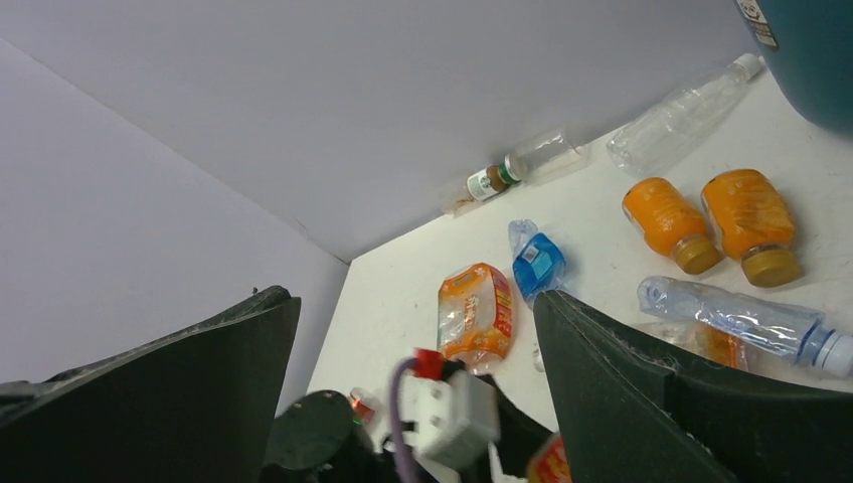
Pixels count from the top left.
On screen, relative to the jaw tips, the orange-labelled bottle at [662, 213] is higher.
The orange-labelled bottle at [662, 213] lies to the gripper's right.
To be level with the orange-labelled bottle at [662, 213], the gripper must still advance 25.3 cm.
